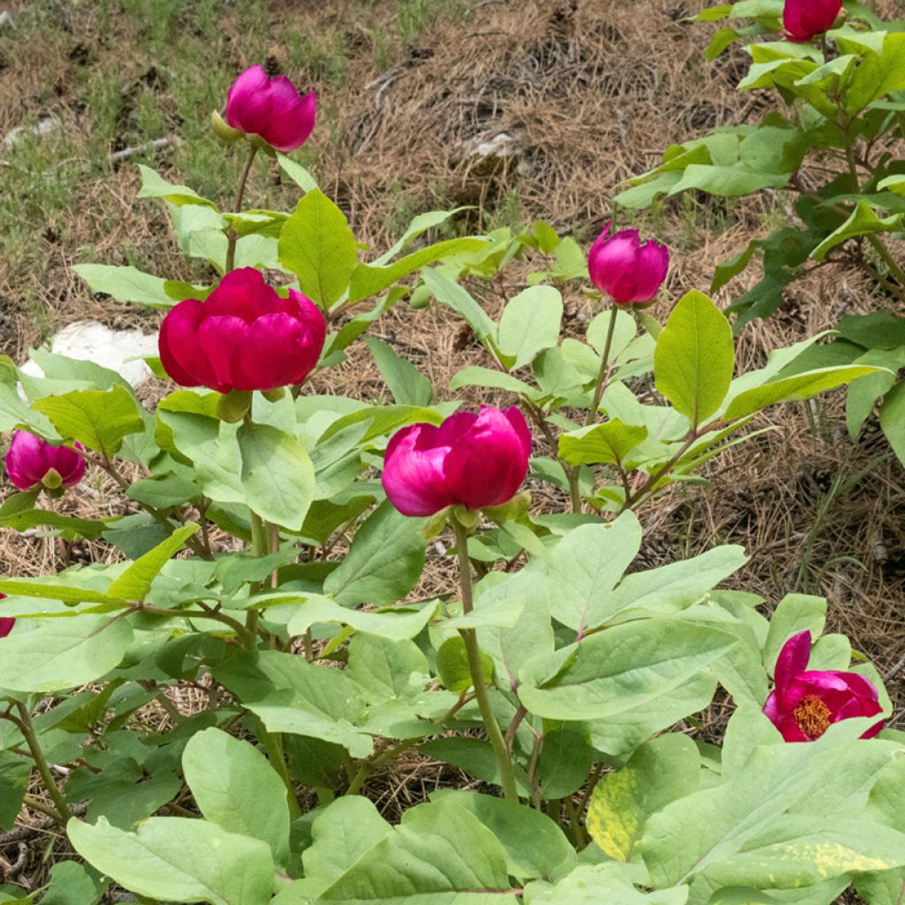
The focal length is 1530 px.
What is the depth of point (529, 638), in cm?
100.8
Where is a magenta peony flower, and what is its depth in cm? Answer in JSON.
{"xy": [241, 336], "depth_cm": 96.0}
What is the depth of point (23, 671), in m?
0.946
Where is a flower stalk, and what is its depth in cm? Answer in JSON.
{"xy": [478, 671], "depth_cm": 92.7}
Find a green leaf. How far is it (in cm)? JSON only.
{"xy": [619, 670], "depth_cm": 91.9}
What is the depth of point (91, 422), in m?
1.172
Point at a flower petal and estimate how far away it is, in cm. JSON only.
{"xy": [416, 470], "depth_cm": 91.0}
